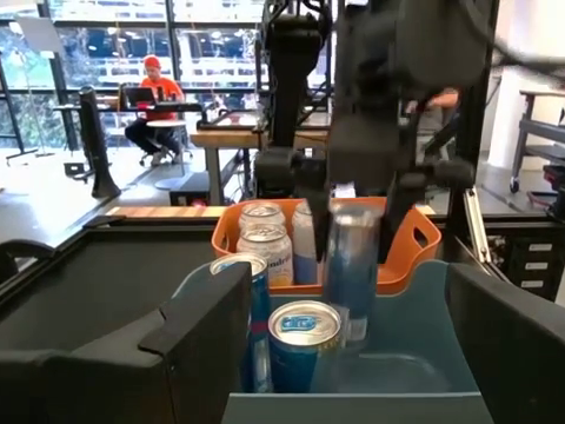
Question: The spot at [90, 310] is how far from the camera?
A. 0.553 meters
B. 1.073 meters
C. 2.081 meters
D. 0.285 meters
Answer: A

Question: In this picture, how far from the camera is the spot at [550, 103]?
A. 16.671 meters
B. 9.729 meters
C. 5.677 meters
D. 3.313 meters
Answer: D

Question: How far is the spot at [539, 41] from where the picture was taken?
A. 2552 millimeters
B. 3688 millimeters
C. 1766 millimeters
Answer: B

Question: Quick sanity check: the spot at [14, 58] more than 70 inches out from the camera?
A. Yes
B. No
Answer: A

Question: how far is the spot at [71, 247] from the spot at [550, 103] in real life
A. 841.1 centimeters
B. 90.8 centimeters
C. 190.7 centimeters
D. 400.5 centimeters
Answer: D

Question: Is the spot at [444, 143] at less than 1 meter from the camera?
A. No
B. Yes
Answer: B

